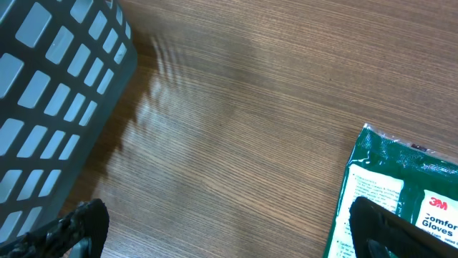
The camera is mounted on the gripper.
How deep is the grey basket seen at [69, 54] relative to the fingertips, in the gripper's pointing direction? around 117 mm
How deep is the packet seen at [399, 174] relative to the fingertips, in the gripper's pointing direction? around 120 mm
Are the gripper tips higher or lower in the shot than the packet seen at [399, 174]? lower
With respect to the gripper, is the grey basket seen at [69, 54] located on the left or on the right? left
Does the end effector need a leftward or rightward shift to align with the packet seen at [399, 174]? right
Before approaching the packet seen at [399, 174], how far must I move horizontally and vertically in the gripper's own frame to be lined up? right by 173 mm; down by 72 mm
